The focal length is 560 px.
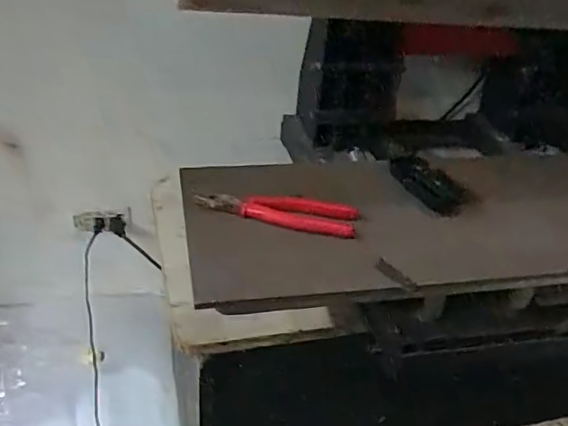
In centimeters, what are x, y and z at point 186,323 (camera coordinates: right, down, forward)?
(-11.5, 13.0, 66.5)

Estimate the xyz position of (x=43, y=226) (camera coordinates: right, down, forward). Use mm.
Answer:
(-500, 27, 1175)

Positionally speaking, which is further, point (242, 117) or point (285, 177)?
point (242, 117)

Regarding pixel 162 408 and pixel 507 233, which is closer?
pixel 507 233

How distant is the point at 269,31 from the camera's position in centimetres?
77.9

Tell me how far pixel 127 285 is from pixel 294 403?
0.661 m

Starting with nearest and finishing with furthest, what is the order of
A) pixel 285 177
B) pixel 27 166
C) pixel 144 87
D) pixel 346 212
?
1. pixel 346 212
2. pixel 285 177
3. pixel 144 87
4. pixel 27 166

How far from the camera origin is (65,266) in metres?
1.192

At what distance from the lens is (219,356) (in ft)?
2.163

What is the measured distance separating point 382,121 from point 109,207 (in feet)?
1.937

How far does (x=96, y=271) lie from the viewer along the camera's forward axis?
124.4 centimetres

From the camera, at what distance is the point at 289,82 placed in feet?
3.119

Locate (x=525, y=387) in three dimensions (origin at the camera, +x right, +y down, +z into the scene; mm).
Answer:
(280, 203, 656)

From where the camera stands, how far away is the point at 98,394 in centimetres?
105.8

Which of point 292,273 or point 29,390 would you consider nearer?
point 292,273

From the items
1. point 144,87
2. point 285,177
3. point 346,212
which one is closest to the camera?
point 346,212

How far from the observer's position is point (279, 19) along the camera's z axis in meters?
0.717

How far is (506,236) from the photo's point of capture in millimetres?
659

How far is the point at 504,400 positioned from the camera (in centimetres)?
66.5

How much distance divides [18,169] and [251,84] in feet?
1.671

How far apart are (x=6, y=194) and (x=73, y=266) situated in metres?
0.197

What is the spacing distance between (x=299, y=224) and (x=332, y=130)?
1.645 ft

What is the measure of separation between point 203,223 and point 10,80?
2.139 ft
